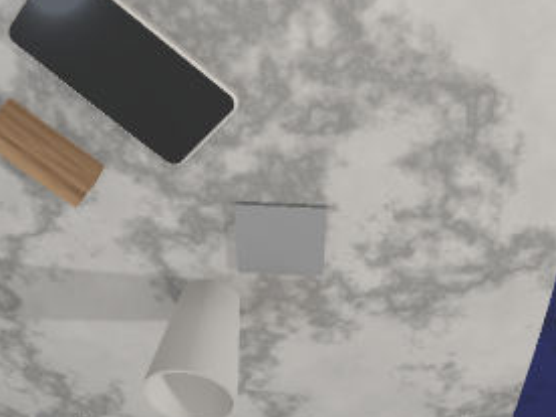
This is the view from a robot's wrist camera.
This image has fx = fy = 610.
From the lens, the phone at (119, 61) is about thirty-six centimetres away.
The tile at (281, 238) has a depth from the camera of forty-four centimetres.
As for the cup at (198, 351) and the spot at pixel (172, 264), the farther away is the spot at pixel (172, 264).
The actual distance between the tile at (281, 238) and the block at (43, 152) is close to eighteen centimetres.
